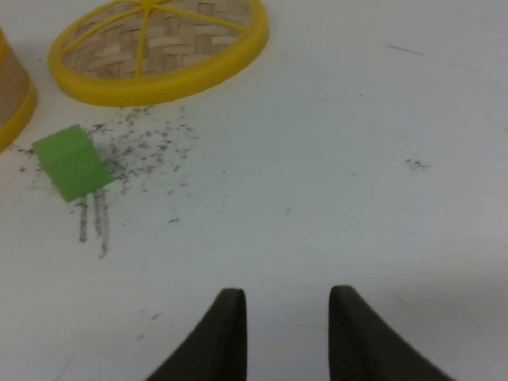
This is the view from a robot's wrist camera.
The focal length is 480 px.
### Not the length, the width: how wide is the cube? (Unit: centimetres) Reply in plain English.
A gripper closing on the cube needs an opening of about 3.4 centimeters.

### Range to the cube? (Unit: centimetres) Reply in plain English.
The range from the camera to the cube is 31.8 centimeters.

